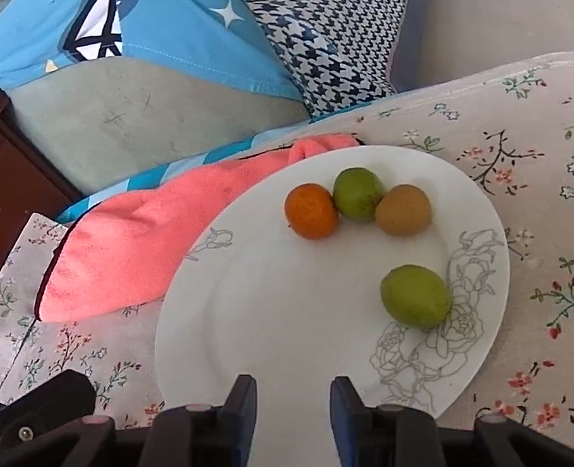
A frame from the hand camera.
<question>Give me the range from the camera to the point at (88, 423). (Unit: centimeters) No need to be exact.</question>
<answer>I'd estimate 8 cm.</answer>
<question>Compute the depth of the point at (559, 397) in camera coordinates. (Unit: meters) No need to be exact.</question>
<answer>That's 0.16 m.</answer>
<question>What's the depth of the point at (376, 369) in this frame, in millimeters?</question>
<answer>210 mm or so.</answer>
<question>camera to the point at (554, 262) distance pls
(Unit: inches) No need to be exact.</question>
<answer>Depth: 8 in.</answer>
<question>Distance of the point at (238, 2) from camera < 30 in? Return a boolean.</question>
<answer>true</answer>
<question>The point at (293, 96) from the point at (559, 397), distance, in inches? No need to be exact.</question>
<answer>Best guess: 14 in.</answer>
